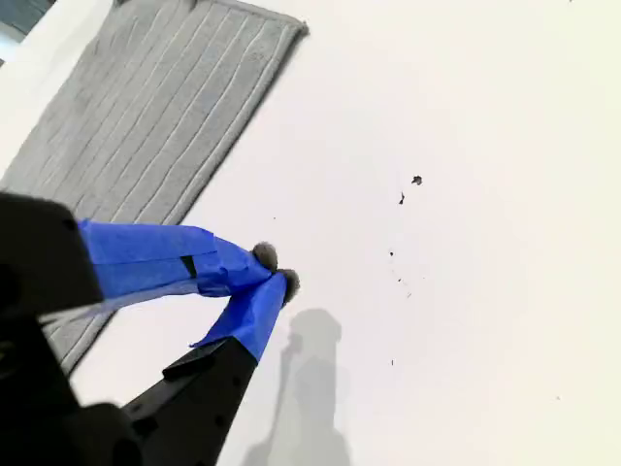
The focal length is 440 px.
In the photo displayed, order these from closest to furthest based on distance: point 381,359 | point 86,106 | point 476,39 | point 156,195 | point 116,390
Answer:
point 381,359
point 476,39
point 116,390
point 156,195
point 86,106

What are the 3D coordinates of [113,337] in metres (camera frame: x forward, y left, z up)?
(0.231, 0.105, -0.055)

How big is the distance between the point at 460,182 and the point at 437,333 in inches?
2.11

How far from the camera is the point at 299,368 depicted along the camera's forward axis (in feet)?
0.53

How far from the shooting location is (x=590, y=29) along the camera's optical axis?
5.84 inches

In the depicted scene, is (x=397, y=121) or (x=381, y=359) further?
(x=397, y=121)

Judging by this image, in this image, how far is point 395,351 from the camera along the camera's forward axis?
0.14 meters

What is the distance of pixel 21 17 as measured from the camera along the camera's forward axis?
1.60 metres

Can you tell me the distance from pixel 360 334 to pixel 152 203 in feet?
0.52

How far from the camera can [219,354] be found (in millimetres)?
96

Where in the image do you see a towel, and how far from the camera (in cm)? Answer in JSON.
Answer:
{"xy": [147, 127], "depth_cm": 29.6}

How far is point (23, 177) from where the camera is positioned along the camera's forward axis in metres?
0.38

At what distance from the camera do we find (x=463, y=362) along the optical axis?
13.1cm

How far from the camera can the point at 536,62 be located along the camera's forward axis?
0.511 ft

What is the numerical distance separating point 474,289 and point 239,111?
0.555ft

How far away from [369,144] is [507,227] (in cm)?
7.0

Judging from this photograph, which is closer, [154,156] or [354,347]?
[354,347]

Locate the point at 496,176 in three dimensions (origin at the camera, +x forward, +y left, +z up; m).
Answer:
(0.148, -0.061, 0.019)
